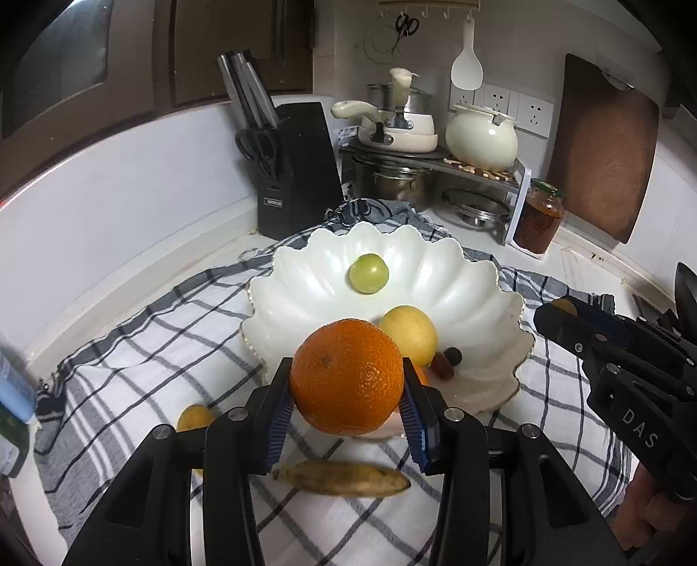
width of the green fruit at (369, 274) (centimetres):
4.8
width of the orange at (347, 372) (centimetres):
4.3
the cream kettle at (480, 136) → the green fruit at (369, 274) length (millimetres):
367
